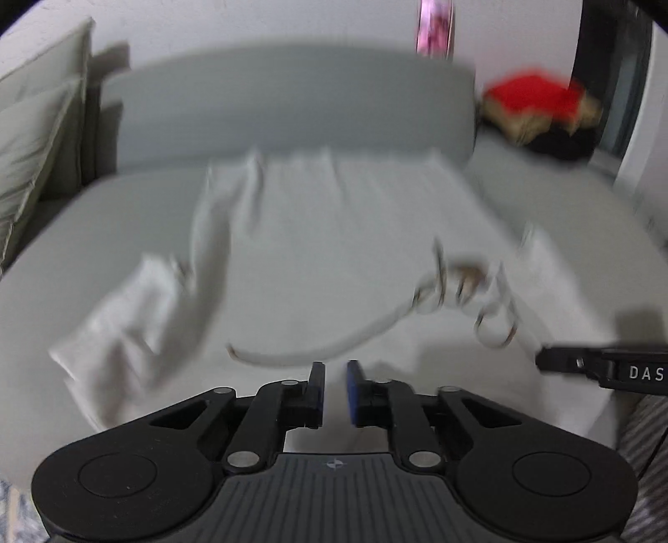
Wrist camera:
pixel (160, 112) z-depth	0.474 m
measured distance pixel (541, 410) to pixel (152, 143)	0.736 m
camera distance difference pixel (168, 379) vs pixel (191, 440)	0.141 m
